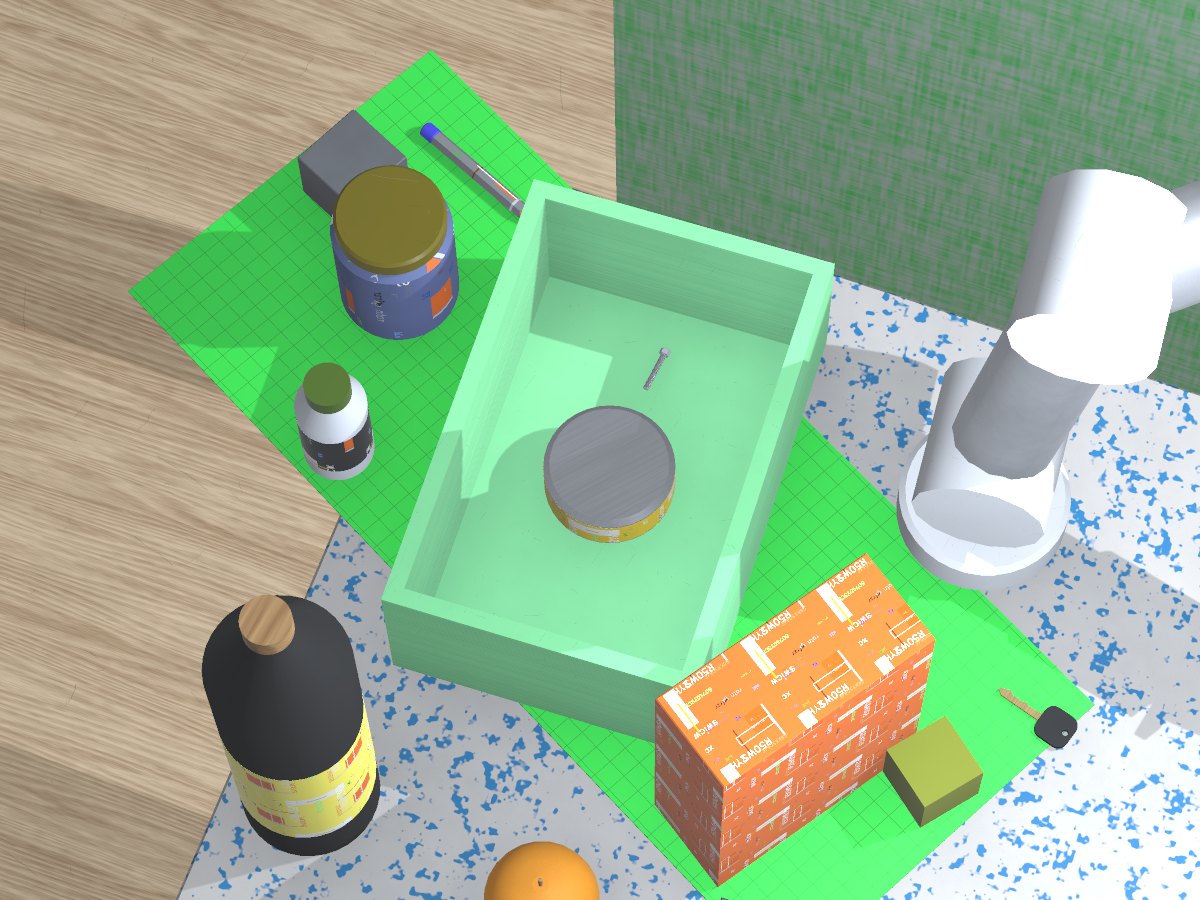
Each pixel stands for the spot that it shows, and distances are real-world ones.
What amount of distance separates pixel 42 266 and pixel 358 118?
1.070 m

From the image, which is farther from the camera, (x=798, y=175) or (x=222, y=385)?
(x=798, y=175)

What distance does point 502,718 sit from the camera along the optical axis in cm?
244.4

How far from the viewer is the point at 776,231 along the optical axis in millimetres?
3153

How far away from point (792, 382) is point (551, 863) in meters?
0.335

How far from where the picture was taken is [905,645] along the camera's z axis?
2.239m

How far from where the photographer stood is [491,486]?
98.43 inches

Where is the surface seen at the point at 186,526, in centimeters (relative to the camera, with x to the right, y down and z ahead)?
(-37.2, 6.9, 345.7)

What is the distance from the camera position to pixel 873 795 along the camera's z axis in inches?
95.27

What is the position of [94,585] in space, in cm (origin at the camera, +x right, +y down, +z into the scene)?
(-45.2, 12.1, 343.7)

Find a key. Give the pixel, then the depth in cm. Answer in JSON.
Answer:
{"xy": [1047, 721], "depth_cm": 243.4}

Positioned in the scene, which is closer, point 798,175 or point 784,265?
point 784,265

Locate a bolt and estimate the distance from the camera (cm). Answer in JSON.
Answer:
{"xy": [658, 364], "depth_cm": 252.7}

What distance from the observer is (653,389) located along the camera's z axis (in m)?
2.525

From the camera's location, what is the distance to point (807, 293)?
7.945 feet

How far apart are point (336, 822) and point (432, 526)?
0.629 feet

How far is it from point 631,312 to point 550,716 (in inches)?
11.23

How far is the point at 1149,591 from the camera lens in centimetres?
247.2
